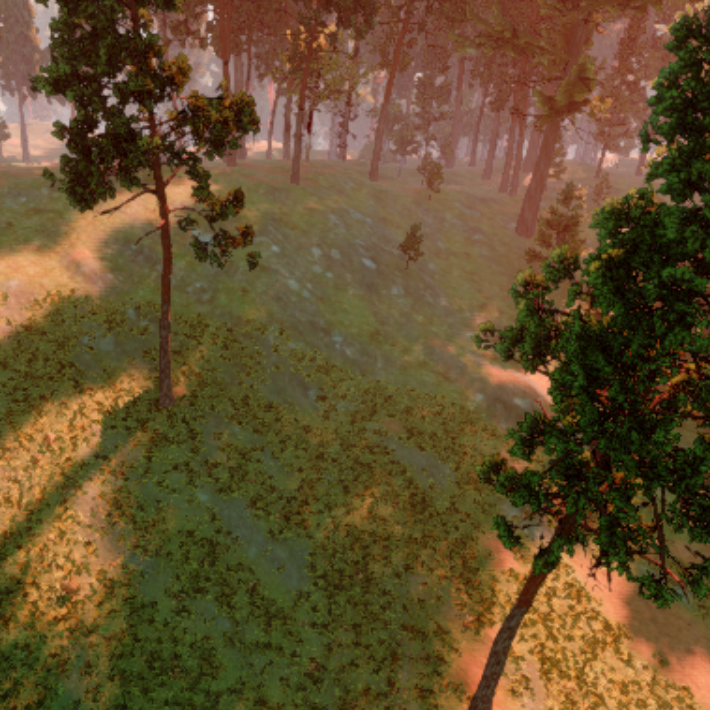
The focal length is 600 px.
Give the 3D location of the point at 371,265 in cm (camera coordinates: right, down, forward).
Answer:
(97, -686, 4843)

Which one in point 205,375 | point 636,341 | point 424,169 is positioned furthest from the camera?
point 424,169

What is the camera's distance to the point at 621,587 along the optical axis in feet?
104

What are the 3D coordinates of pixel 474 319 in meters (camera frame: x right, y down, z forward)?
(8.82, -2.52, 48.52)

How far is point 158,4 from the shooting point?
2252cm

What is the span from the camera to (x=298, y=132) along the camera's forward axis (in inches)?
2087

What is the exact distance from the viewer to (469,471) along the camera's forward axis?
3525 cm

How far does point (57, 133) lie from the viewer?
81.2ft

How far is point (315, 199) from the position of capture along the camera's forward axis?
5282 centimetres

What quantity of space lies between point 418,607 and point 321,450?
992 cm

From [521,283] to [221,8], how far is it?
52993mm

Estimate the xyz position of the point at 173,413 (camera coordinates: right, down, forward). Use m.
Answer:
(-9.96, 3.20, 31.33)

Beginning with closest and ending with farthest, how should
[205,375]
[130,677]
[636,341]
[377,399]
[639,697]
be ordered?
[636,341] < [130,677] < [639,697] < [205,375] < [377,399]

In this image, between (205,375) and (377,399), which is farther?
(377,399)

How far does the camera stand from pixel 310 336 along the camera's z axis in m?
40.8

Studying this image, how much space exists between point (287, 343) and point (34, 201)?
2277cm

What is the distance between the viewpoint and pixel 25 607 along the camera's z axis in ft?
71.4

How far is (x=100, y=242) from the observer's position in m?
40.5

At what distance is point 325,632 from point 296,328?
2090 cm

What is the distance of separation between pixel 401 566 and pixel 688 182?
20.6 meters

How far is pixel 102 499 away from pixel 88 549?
253 centimetres

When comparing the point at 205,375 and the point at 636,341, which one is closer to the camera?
the point at 636,341

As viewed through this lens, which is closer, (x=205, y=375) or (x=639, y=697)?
(x=639, y=697)
